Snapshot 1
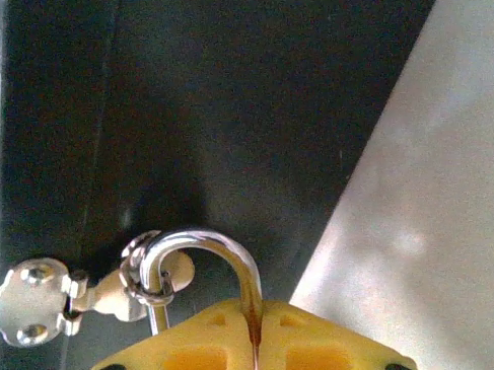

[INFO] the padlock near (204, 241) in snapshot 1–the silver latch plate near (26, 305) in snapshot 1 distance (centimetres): 4.1
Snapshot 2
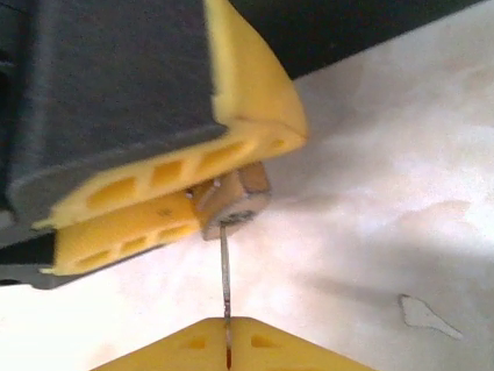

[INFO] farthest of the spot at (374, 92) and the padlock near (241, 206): spot at (374, 92)
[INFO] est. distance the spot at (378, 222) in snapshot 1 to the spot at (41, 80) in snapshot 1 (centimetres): 8.4
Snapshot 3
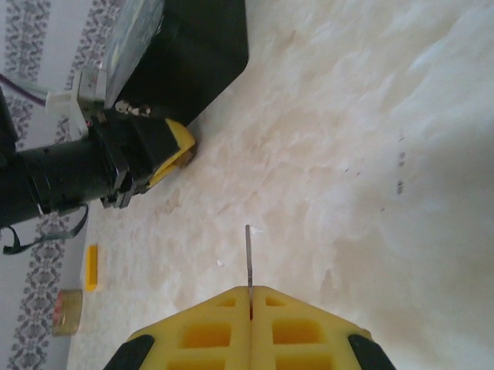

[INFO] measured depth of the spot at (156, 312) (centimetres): 34.2
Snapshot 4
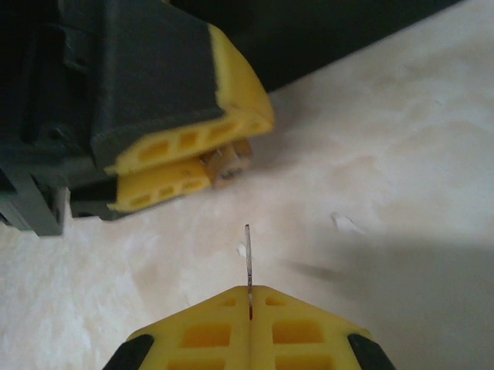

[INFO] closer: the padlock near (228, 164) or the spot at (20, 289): padlock near (228, 164)
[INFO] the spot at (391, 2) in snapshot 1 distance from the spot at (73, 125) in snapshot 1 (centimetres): 6.7
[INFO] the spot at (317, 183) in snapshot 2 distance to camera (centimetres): 15.2
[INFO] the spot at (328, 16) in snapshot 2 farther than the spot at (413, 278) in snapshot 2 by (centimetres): 2.5
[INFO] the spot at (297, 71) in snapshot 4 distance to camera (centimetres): 16.7
